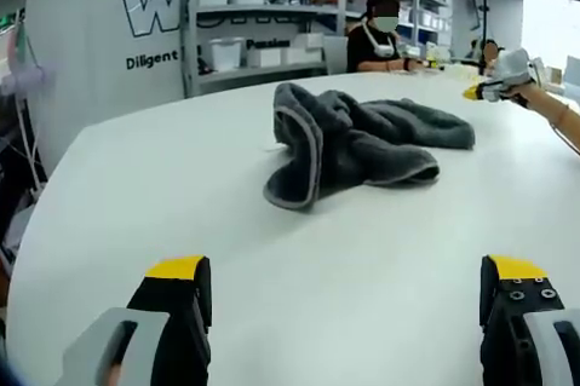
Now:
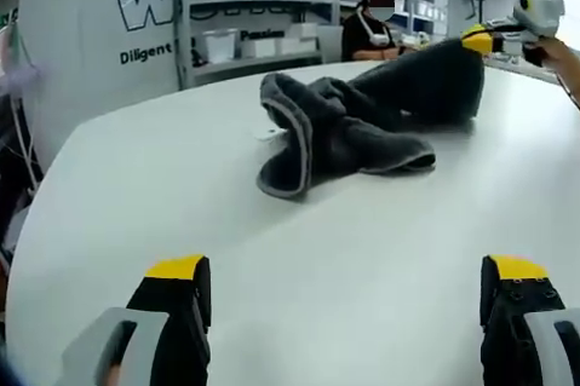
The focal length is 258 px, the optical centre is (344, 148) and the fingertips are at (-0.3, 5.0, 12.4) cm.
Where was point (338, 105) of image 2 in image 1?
[346, 118]
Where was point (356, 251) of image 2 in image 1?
[361, 260]
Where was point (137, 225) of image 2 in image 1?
[141, 230]
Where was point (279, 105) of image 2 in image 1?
[295, 115]
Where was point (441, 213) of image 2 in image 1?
[444, 224]
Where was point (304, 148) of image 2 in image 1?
[315, 160]
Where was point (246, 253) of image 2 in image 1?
[250, 262]
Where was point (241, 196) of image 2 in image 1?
[247, 206]
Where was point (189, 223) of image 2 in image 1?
[194, 230]
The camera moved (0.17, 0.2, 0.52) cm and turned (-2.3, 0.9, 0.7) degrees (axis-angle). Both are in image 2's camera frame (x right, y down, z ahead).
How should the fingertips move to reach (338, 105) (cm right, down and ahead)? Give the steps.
Match in image 1: (346, 118)
Lens distortion: small
With the camera's turn undone = (346, 118) rotated by (2.3, -0.9, -0.7) degrees = (342, 107)
Shift in x = 342 - 338 = 4 px, too small to triangulate
Depth by eye ≈ 29.0 cm
Right of the camera = (x - centre x) · depth / focal length = (338 - 344) · 29.0 / 258 = -0.7 cm
Down from the camera = (y - centre y) · depth / focal length = (105 - 148) · 29.0 / 258 = -4.8 cm
From the fingertips = (right, down, depth) - fingertips = (-0.7, -4.8, 29.0) - (-0.3, 5.0, 12.4) = (-0.4, -9.8, 16.6) cm
Between the fingers? no
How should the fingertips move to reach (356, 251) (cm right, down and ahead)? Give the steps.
Match in image 1: (361, 260)
Lens distortion: small
With the camera's turn undone = (361, 260) rotated by (2.3, -0.9, -0.7) degrees = (358, 248)
Shift in y = 248 - 251 = -3 px, too small to triangulate
Depth by eye ≈ 19.8 cm
Right of the camera ≈ 1.0 cm
Down from the camera ≈ 8.4 cm
From the fingertips = (right, down, depth) - fingertips = (1.0, 8.4, 19.8) - (-0.3, 5.0, 12.4) = (1.3, 3.4, 7.4) cm
Between the fingers? no
